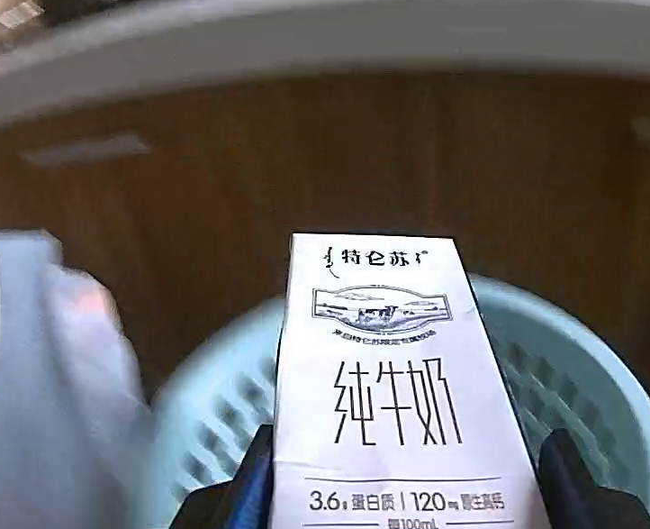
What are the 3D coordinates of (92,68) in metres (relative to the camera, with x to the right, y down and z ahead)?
(-0.179, -0.148, 0.375)

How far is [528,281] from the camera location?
416mm

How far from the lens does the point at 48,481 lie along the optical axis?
0.683ft

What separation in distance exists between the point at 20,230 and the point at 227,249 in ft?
0.842

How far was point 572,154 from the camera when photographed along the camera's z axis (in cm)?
33.8

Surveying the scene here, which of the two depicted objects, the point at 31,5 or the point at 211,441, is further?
the point at 31,5

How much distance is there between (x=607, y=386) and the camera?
0.254 m

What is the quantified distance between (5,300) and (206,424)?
149mm

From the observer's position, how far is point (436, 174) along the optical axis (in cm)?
37.9

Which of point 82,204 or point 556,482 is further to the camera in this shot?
point 82,204

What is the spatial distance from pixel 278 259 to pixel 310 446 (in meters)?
0.366

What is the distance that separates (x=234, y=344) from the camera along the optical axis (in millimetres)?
324

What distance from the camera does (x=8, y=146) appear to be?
1.505ft

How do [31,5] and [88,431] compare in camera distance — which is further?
[31,5]

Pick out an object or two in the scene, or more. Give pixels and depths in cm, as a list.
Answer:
- light blue plastic waste basket (635, 433): 22.6 cm

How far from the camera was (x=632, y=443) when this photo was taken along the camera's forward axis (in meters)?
0.227

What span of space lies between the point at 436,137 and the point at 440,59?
6.3 cm

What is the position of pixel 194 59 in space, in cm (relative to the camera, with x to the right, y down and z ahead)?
(-9.1, -13.8, 35.2)
